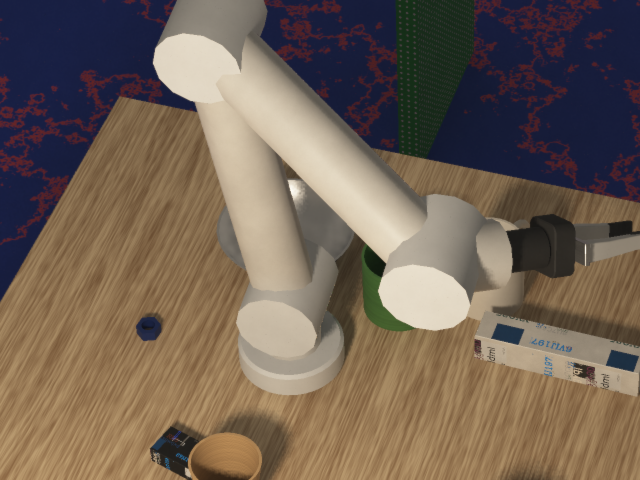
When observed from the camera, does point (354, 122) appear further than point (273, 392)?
Yes

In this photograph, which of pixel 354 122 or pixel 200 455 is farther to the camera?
pixel 354 122

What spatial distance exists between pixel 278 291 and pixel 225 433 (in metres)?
0.173

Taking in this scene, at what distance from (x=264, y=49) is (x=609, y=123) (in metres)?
2.068

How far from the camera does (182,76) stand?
8.291 feet

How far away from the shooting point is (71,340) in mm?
2916

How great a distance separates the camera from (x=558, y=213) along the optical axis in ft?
9.948

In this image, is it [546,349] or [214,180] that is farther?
[214,180]

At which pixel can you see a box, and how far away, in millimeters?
(559,353), 2817 millimeters

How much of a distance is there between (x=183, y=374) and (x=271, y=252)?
0.240 meters

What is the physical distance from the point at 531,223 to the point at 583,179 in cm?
186.2

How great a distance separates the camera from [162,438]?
2.775 m

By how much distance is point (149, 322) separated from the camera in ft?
9.575

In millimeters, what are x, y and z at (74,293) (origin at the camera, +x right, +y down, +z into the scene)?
(-297, 65, 2969)

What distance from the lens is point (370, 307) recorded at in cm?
290.1

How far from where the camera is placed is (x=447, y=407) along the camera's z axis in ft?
9.252

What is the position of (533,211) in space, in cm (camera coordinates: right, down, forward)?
(26.4, -3.5, 303.6)

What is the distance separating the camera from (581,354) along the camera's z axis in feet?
9.235
